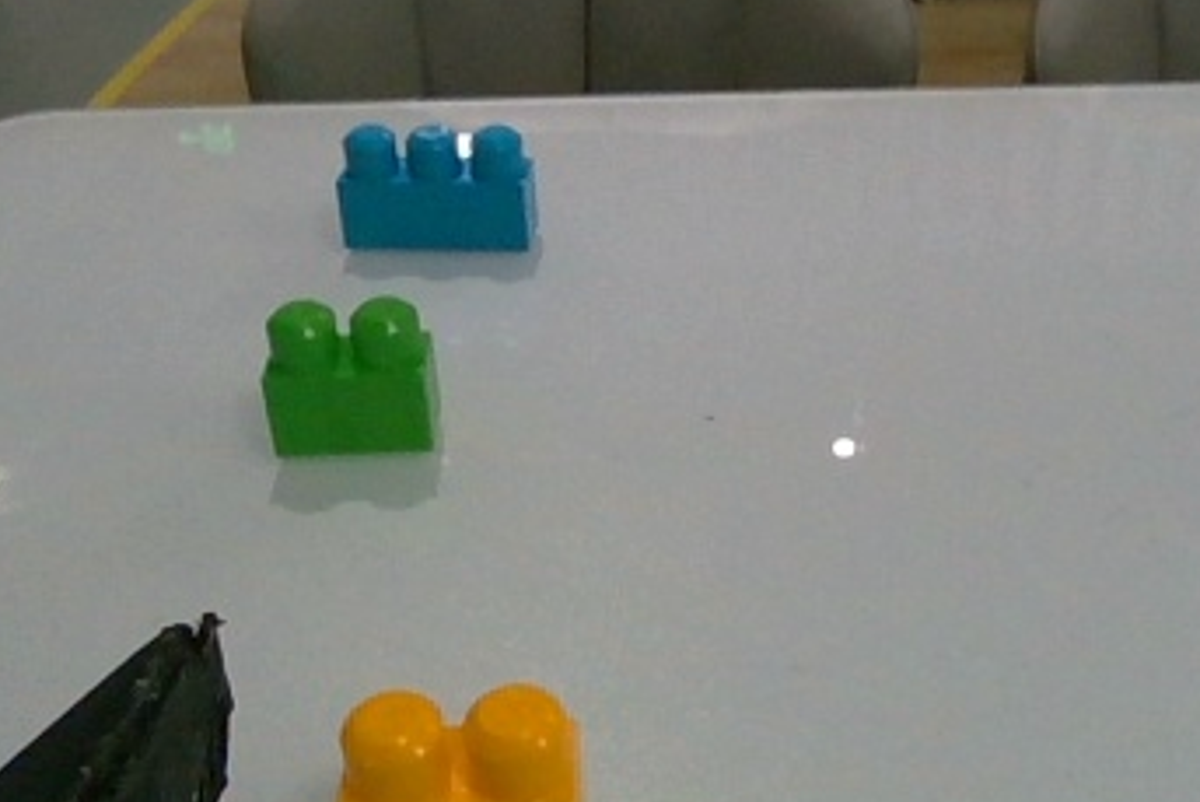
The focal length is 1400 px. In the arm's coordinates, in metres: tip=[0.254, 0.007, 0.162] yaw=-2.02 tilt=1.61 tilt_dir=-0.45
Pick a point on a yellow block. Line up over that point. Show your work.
Yellow block: pixel (463, 796)
Where the gripper would land: below the picture
Offset right in the picture ≈ -0.048 m
Offset up in the picture ≈ 0.177 m
Picture right, in the arm's axes = (cos(yaw), sin(yaw)) = (cos(-2.02), sin(-2.02)) = (-0.434, -0.901)
Picture up, in the arm's axes = (-sin(yaw), cos(yaw)) = (0.901, -0.434)
Move = offset right * picture right + offset up * picture up = -0.048 * (-0.434, -0.901) + 0.177 * (0.901, -0.434) = (0.180, -0.034) m
Goal = tip + move = (0.254, 0.007) + (0.180, -0.034) = (0.434, -0.027) m
Length of the move = sqrt(0.180^2 + (-0.034)^2) = 0.183 m
Lined up before moving (within 0.02 m)? 0.183 >= 0.02, so no
